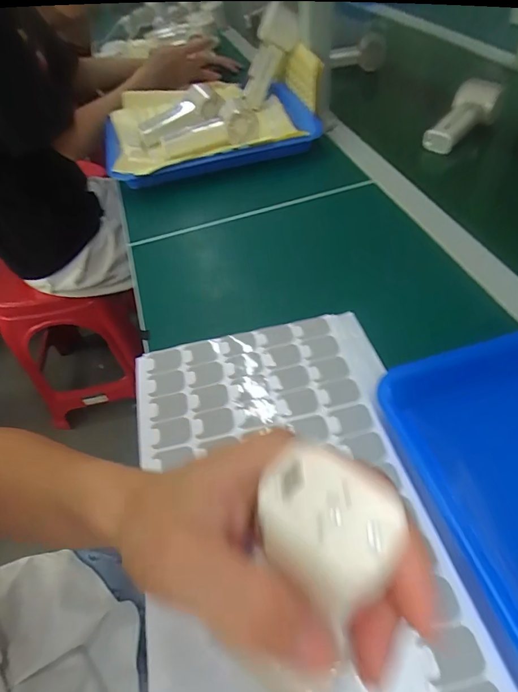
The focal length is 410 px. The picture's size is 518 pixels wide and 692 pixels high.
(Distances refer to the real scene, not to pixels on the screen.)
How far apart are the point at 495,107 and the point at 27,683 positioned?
89.5 centimetres

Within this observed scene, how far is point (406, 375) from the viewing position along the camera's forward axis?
333 mm

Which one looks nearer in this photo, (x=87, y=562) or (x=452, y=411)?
(x=452, y=411)

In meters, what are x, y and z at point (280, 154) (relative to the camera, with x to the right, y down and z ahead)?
(0.033, -0.294, 0.626)

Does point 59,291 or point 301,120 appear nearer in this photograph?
point 301,120

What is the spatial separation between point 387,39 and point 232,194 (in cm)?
51.6

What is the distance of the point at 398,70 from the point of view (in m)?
0.964

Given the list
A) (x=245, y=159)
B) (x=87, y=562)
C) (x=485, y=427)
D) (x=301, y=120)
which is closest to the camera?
(x=485, y=427)

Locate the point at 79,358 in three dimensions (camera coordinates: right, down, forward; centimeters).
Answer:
(-62.2, 4.4, 140.9)

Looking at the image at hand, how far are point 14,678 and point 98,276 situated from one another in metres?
0.713

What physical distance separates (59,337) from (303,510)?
4.646 feet

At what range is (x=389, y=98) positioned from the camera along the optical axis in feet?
3.377

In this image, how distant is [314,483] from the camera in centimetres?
12.0

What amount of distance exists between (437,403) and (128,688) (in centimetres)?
37.2

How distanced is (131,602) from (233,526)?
13.96 inches

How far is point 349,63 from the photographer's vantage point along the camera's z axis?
791 millimetres

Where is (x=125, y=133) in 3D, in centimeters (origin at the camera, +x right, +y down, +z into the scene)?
(-23.5, -37.3, 71.5)

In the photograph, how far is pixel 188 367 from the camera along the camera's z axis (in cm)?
38.7

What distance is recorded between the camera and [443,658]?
234mm

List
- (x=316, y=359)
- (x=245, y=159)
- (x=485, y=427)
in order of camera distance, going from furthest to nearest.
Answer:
1. (x=245, y=159)
2. (x=316, y=359)
3. (x=485, y=427)

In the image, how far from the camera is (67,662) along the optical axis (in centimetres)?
35.8

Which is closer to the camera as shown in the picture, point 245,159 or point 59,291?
point 245,159

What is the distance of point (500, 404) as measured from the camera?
327 mm
